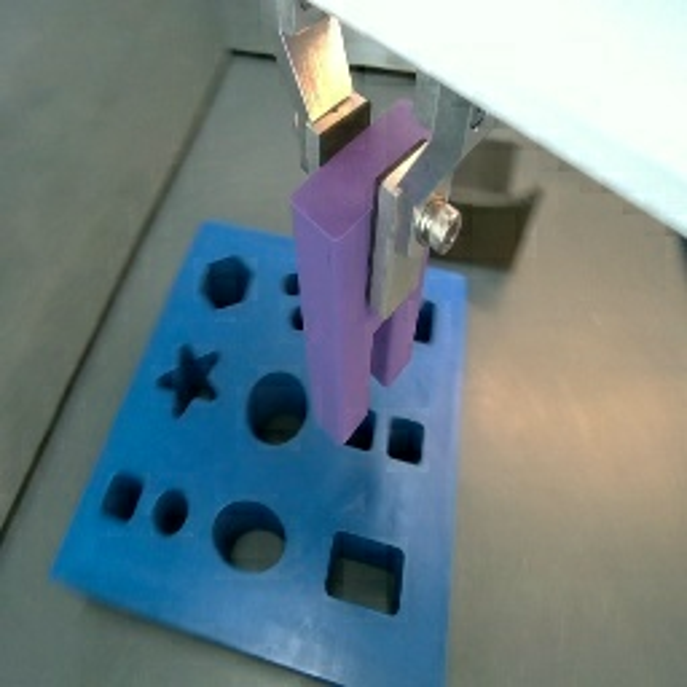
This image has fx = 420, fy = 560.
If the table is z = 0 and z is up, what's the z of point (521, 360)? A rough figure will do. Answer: Approximately 0 centimetres
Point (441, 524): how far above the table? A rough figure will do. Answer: Approximately 5 centimetres
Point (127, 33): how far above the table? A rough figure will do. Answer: Approximately 10 centimetres
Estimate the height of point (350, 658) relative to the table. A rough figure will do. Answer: Approximately 5 centimetres
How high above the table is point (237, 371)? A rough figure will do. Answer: Approximately 5 centimetres
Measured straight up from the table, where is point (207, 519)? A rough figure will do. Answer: Approximately 5 centimetres
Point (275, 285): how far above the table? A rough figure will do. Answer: Approximately 5 centimetres
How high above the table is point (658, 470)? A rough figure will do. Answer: Approximately 0 centimetres
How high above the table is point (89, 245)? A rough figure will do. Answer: Approximately 4 centimetres
